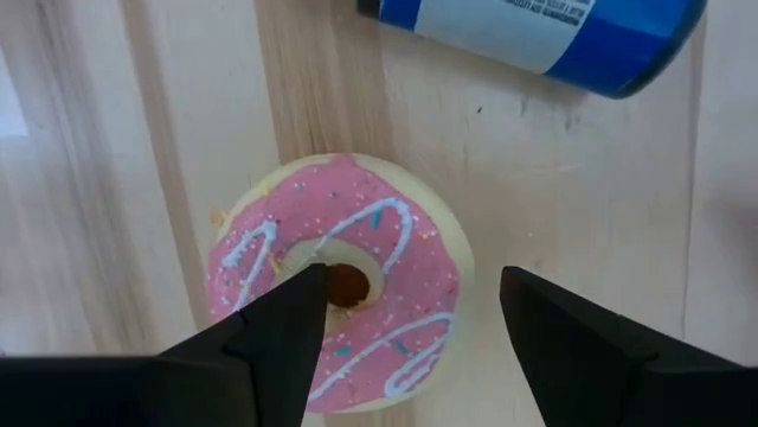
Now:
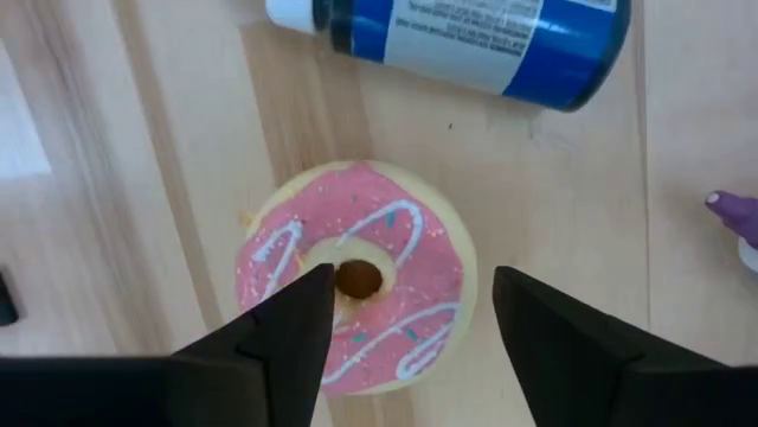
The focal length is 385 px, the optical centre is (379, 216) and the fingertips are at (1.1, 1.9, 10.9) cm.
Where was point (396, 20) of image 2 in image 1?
out of view
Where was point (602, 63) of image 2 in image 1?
[670, 43]
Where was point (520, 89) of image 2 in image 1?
[567, 69]
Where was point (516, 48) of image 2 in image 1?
[574, 14]
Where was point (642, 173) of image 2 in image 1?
[688, 174]
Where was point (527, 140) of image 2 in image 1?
[563, 130]
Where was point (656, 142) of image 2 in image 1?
[709, 140]
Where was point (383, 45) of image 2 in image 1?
[416, 7]
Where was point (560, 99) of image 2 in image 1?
[613, 83]
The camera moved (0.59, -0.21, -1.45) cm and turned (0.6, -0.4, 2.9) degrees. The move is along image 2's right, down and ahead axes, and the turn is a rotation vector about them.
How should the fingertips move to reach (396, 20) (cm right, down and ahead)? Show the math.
In image 1: out of view, so can't triangulate
Depth: about 10.2 cm
Right of the camera = (x - centre x) * depth / focal length = (396 - 379) * 10.2 / 385 = 0.5 cm
Down from the camera = (y - centre y) * depth / focal length = (20 - 216) * 10.2 / 385 = -5.2 cm
From the fingertips = (right, down, depth) - fingertips = (0.5, -5.2, 10.2) - (1.1, 1.9, 10.9) = (-0.6, -7.1, -0.7) cm
Would closing now pinch that exact spot? no
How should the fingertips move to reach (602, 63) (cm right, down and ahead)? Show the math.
In image 1: (670, 43)
Lens distortion: small
Corrected for the turn = (670, 43) rotated by (-0.6, 0.4, -2.9) degrees = (664, 32)
Shift in x = 664 - 602 = 62 px
Pixels from centre = 664 - 379 = 285 px
Depth = (focal length * move right - pixels from centre * move ahead) / shift = (385 * 0.59 - 285 * (-1.45)) / 62 = (227.15 - (-413.25)) / 62 = 640.4 / 62 = 10.3 cm
Right of the camera = (x - centre x) * depth / focal length = (602 - 379) * 10.3 / 385 = 6.0 cm
Down from the camera = (y - centre y) * depth / focal length = (63 - 216) * 10.3 / 385 = -4.1 cm
From the fingertips = (right, down, depth) - fingertips = (6.0, -4.1, 10.3) - (1.1, 1.9, 10.9) = (4.9, -6.0, -0.6) cm
Would closing now pinch that exact spot? no
